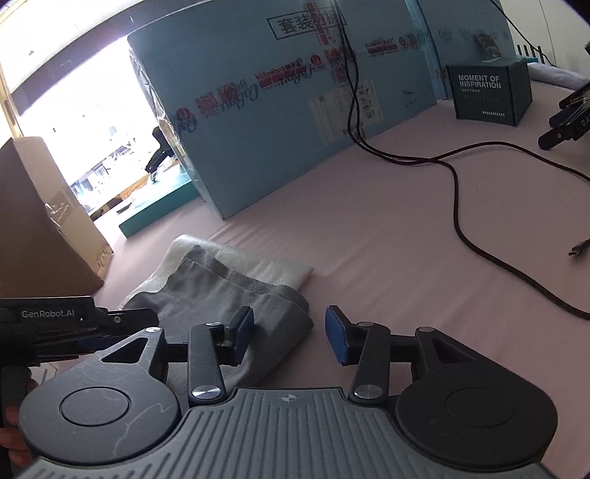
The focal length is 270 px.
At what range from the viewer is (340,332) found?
0.11m

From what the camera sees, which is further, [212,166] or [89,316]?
[212,166]

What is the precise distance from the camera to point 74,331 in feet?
0.38

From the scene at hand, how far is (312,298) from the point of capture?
18.8 cm

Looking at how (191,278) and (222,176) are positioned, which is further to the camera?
(222,176)

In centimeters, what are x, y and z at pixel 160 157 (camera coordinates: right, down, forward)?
(-37.0, -26.0, 70.2)

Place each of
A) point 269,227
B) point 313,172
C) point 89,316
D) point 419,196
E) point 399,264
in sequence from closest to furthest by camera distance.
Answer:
point 89,316
point 399,264
point 419,196
point 269,227
point 313,172

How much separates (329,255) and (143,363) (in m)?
0.17

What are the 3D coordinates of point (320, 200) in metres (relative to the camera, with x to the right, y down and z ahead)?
(0.035, -0.051, 0.297)

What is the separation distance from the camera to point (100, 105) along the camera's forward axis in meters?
2.41

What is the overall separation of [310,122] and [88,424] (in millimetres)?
385

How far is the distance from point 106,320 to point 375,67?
0.47 metres

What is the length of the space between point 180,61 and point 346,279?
297 millimetres

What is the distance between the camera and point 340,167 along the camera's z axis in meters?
0.35

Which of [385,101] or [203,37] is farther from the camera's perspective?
[385,101]

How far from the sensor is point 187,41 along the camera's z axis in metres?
0.24

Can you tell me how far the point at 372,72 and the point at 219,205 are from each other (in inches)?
12.45

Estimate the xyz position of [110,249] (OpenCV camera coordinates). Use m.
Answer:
(-0.342, 0.004, 0.449)

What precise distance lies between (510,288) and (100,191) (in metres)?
3.61

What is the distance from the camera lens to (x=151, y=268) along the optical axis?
32.8 cm

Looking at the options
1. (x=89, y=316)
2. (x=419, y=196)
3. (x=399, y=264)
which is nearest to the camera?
(x=89, y=316)

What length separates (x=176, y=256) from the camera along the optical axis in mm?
260

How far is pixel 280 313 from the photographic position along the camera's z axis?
0.480 ft
